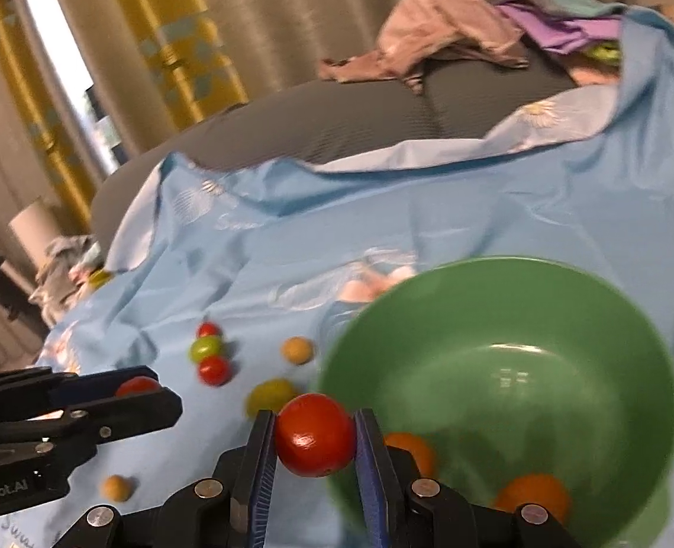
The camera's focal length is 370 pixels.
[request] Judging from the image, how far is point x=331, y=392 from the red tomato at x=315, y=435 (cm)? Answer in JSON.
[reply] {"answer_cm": 10.3}
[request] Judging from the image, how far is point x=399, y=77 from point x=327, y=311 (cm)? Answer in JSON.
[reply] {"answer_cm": 45.8}
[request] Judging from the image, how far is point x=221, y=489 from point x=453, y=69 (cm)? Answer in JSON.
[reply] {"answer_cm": 65.8}
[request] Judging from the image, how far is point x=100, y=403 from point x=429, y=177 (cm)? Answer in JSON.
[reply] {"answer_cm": 55.1}
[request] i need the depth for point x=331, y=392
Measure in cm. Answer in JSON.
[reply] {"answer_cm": 20.1}
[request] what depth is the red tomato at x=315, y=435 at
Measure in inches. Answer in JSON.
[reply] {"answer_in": 4.0}
